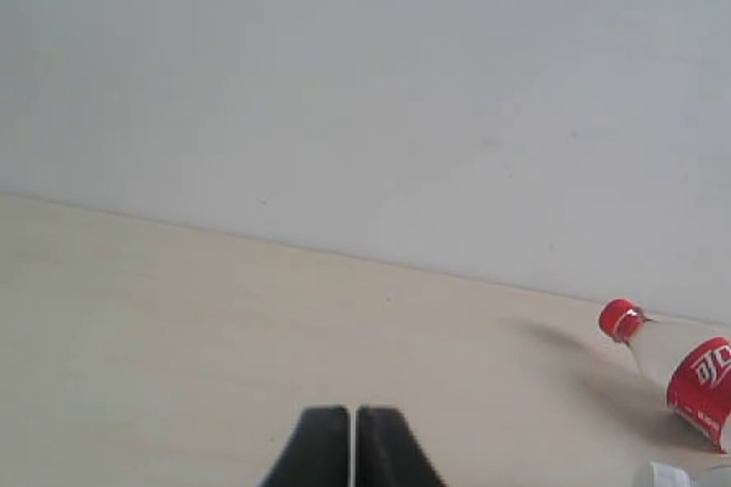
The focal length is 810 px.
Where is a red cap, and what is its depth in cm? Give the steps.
Location: (621, 318)
Edge pixels: (605, 306), (635, 332)
Apparent size = sqrt((635 - 605)^2 + (332 - 306)^2) = 40 px
Actual size: about 2.9 cm
Depth = focal length * actual size / apparent size = 810 * 2.9 / 40 = 58.7 cm
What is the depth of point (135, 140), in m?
0.653
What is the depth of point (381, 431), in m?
0.106
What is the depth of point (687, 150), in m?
0.668
